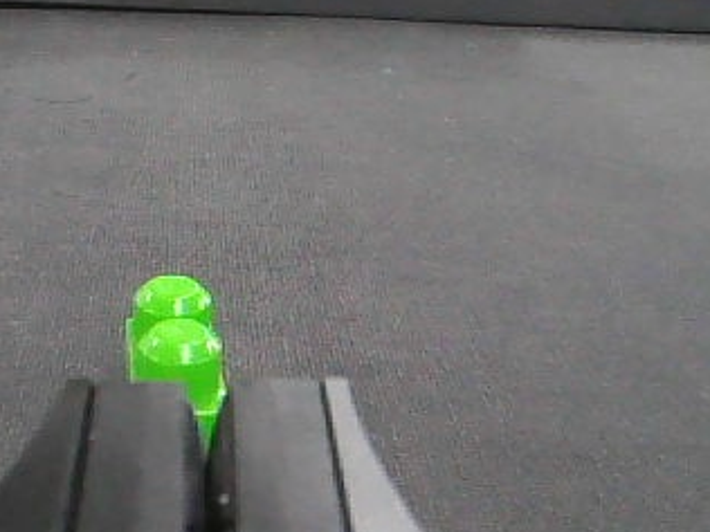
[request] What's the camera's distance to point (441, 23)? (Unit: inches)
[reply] ~40.2 inches
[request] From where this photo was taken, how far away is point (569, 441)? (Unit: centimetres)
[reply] ~42.6 centimetres
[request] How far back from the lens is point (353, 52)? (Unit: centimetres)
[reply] ~89.6 centimetres
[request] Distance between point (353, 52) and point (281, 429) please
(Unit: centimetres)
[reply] ~81.7 centimetres
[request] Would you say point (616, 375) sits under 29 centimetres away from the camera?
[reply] no
